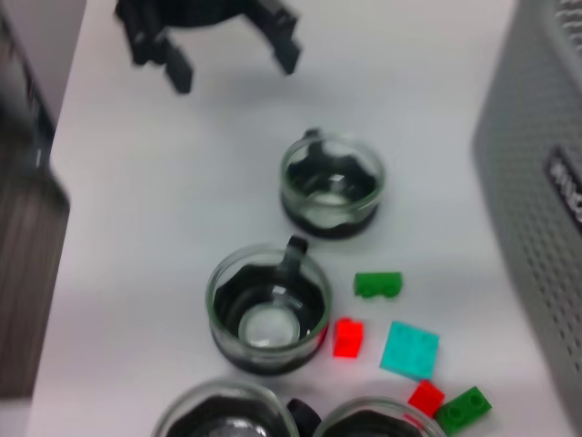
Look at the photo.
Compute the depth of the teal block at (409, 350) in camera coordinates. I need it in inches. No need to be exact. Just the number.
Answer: 14
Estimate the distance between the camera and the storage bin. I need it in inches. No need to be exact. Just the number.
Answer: 13
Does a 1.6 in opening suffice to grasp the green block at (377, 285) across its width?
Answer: yes
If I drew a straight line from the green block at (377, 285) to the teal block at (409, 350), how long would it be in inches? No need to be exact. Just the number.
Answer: 2
